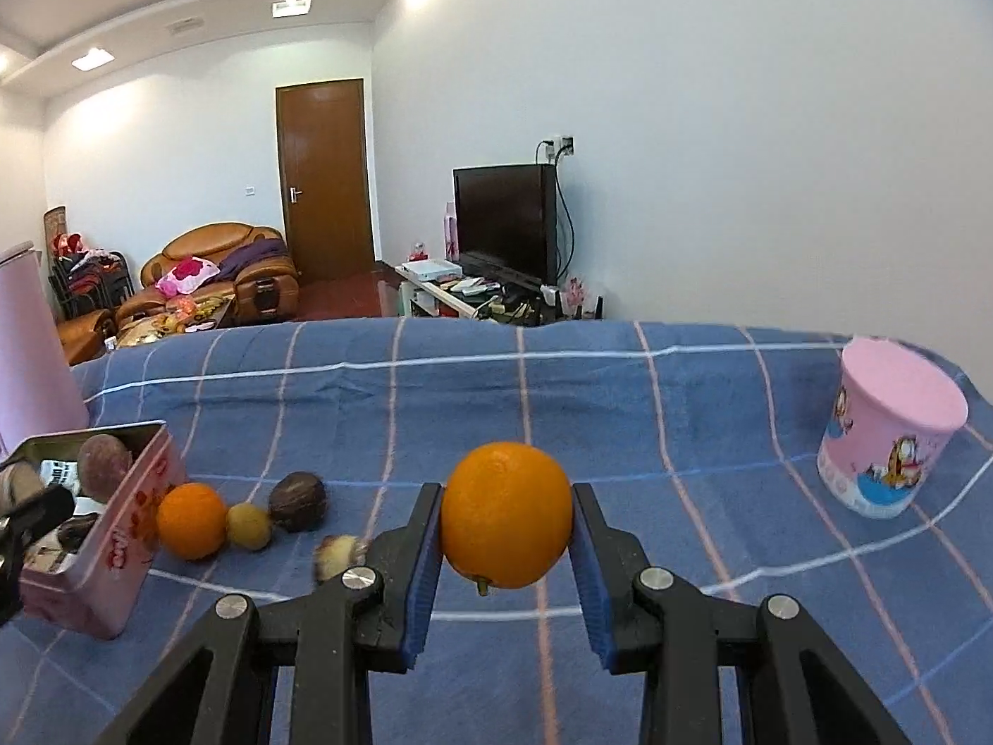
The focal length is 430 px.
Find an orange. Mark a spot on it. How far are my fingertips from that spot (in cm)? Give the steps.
Where the fingertips would meet: pixel (505, 503), depth ≈ 12.9 cm
Orange: pixel (507, 497), depth ≈ 9.9 cm
Ahead = object depth - fingertip depth = 9.9 - 12.9 = -3.0 cm
Right of the fingertips ≈ 0.0 cm
Down from the fingertips ≈ -1.0 cm
Distance = √(ahead² + right² + down²) = √((-3.0)² + 0.0² + (-1.0)²) = 3.2 cm
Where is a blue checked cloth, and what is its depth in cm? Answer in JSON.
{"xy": [695, 431], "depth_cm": 27.2}
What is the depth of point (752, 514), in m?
0.213
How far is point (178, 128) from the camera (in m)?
2.616
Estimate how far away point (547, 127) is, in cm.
150.1
